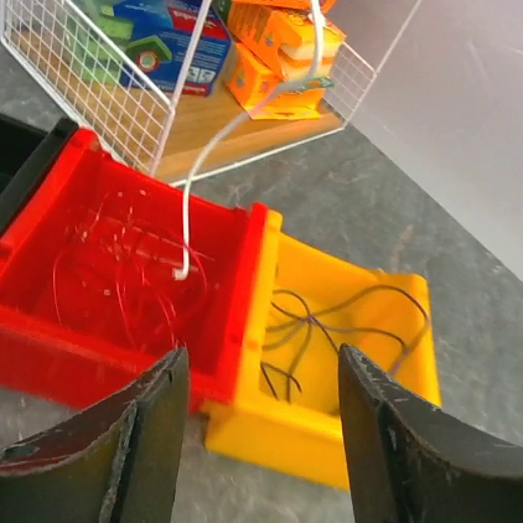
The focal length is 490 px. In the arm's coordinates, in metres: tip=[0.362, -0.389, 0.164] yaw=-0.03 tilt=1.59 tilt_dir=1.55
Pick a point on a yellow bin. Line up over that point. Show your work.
Yellow bin: pixel (280, 424)
Where the gripper would land: (154, 508)
Offset right in the image ≈ 0.039 m
Offset up in the image ≈ 0.022 m
Image right, in the arm's axes = (cos(yaw), sin(yaw)) = (cos(-0.03), sin(-0.03)) = (1.000, -0.030)
Image up, in the arm's axes = (-sin(yaw), cos(yaw)) = (0.030, 1.000)
Move = offset right × image right + offset up × image up = 0.039 × (1.000, -0.030) + 0.022 × (0.030, 1.000) = (0.040, 0.021) m
New position = tip + move = (0.362, -0.389) + (0.040, 0.021) = (0.402, -0.368) m
Length of the move = √(0.040² + 0.021²) = 0.045 m
Lined up before moving (within 0.02 m)? 0.045 ≥ 0.02, so no
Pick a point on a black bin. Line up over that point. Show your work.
Black bin: pixel (8, 155)
Where the gripper would land: (154, 508)
Offset right in the image ≈ -0.136 m
Offset up in the image ≈ 0.198 m
Image right, in the arm's axes = (cos(yaw), sin(yaw)) = (cos(-0.03), sin(-0.03)) = (1.000, -0.030)
Image up, in the arm's axes = (-sin(yaw), cos(yaw)) = (0.030, 1.000)
Move = offset right × image right + offset up × image up = -0.136 × (1.000, -0.030) + 0.198 × (0.030, 1.000) = (-0.130, 0.202) m
New position = tip + move = (0.362, -0.389) + (-0.130, 0.202) = (0.232, -0.187) m
Length of the move = √((-0.130)² + 0.202²) = 0.240 m
Lined up before moving (within 0.02 m)? 0.240 ≥ 0.02, so no
